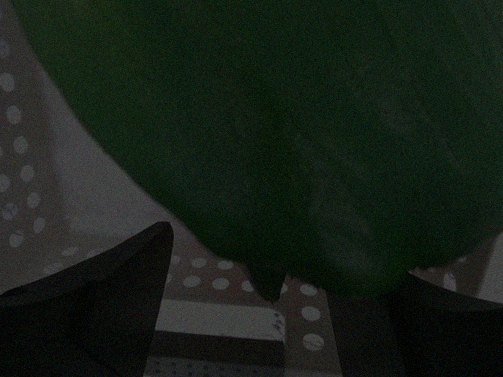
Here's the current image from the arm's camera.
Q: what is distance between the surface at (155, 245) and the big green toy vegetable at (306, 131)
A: roughly 9.4 centimetres
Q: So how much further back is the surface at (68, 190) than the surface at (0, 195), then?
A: roughly 3.9 centimetres
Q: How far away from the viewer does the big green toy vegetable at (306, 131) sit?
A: roughly 5.1 centimetres
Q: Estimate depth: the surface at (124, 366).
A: roughly 10.0 centimetres
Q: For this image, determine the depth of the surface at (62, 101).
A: roughly 17.9 centimetres
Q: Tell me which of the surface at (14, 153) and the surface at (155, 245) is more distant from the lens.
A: the surface at (14, 153)
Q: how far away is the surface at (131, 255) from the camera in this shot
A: roughly 10.5 centimetres
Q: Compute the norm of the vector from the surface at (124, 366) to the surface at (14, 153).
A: roughly 12.6 centimetres
